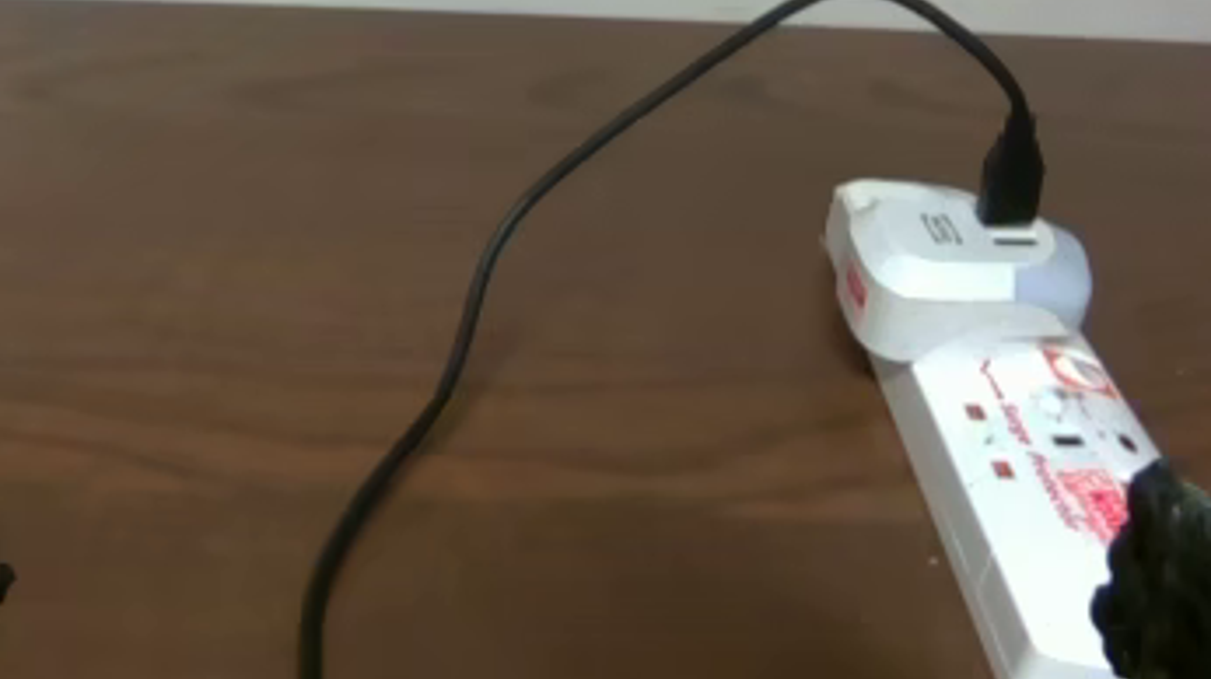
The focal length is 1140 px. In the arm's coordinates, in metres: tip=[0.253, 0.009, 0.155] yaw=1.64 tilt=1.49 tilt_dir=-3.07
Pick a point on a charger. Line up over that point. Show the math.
Charger: pixel (460, 365)
Going straight down, the gripper lands: below the picture
Offset right in the picture ≈ -0.018 m
Offset up in the picture ≈ 0.224 m
Picture right, in the arm's axes = (cos(yaw), sin(yaw)) = (cos(1.64), sin(1.64)) = (-0.069, 0.998)
Picture up, in the arm's axes = (-sin(yaw), cos(yaw)) = (-0.998, -0.069)
Move = offset right × picture right + offset up × picture up = -0.018 × (-0.069, 0.998) + 0.224 × (-0.998, -0.069) = (-0.222, -0.033) m
Target = tip + move = (0.253, 0.009) + (-0.222, -0.033) = (0.031, -0.024) m
Distance to move = √((-0.222)² + (-0.033)²) = 0.224 m
Lined up already (within 0.02 m)? 0.224 ≥ 0.02, so no
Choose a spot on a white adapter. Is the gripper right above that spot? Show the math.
White adapter: pixel (946, 246)
Going straight down, the gripper lands: below the picture
Offset right in the picture ≈ 0.126 m
Offset up in the picture ≈ 0.219 m
Picture right, in the arm's axes = (cos(yaw), sin(yaw)) = (cos(1.64), sin(1.64)) = (-0.069, 0.998)
Picture up, in the arm's axes = (-sin(yaw), cos(yaw)) = (-0.998, -0.069)
Move = offset right × picture right + offset up × picture up = 0.126 × (-0.069, 0.998) + 0.219 × (-0.998, -0.069) = (-0.227, 0.111) m
Target = tip + move = (0.253, 0.009) + (-0.227, 0.111) = (0.026, 0.120) m
Distance to move = √((-0.227)² + 0.111²) = 0.253 m
Lined up (within 0.02 m)? 0.253 ≥ 0.02, so no
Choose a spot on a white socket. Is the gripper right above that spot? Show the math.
White socket: pixel (1023, 484)
Going straight down, the gripper lands: below the picture
Offset right in the picture ≈ 0.134 m
Offset up in the picture ≈ 0.156 m
Picture right, in the arm's axes = (cos(yaw), sin(yaw)) = (cos(1.64), sin(1.64)) = (-0.069, 0.998)
Picture up, in the arm's axes = (-sin(yaw), cos(yaw)) = (-0.998, -0.069)
Move = offset right × picture right + offset up × picture up = 0.134 × (-0.069, 0.998) + 0.156 × (-0.998, -0.069) = (-0.165, 0.123) m
Target = tip + move = (0.253, 0.009) + (-0.165, 0.123) = (0.088, 0.132) m
Distance to move = √((-0.165)² + 0.123²) = 0.206 m
Lined up (within 0.02 m)? 0.206 ≥ 0.02, so no
